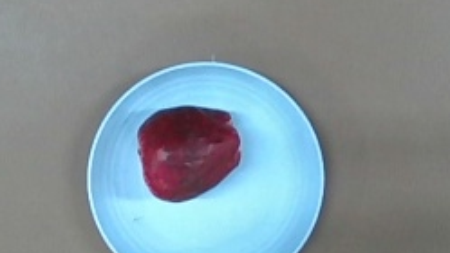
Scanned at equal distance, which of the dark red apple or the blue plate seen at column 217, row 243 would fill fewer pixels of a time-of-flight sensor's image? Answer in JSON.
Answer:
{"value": "the dark red apple"}
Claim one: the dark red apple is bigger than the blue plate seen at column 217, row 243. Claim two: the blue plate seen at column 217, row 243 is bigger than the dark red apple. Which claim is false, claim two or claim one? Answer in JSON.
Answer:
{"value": "claim one"}
